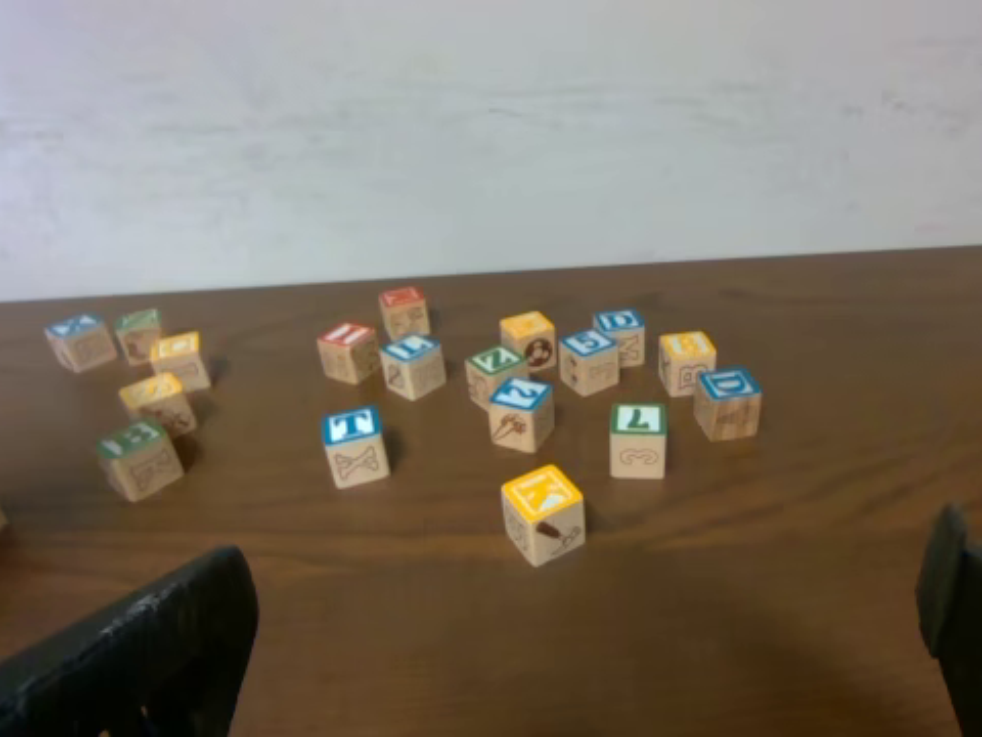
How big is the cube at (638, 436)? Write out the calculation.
Actual span ≈ 4.1 cm
Edge pixels: (638, 404), (638, 478)
Apparent span = 478 − 404 = 74 px
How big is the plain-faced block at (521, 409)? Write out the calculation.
Actual span ≈ 4.2 cm
Edge pixels: (521, 379), (521, 451)
Apparent span = 451 − 379 = 72 px
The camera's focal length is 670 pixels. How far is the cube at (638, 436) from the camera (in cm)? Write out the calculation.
Depth = focal length × actual span ÷ apparent span = 670 × 4.1 ÷ 74 = 37.1 cm
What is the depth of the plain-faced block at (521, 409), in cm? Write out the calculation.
Depth = focal length × actual span ÷ apparent span = 670 × 4.2 ÷ 72 = 39.1 cm
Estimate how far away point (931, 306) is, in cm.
53.5
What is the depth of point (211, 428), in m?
0.420
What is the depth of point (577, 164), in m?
0.577
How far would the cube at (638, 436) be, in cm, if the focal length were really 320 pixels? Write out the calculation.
Depth = focal length × actual span ÷ apparent span = 320 × 4.1 ÷ 74 = 17.7 cm
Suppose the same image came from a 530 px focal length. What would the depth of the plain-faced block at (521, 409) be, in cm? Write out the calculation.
Depth = focal length × actual span ÷ apparent span = 530 × 4.2 ÷ 72 = 30.9 cm
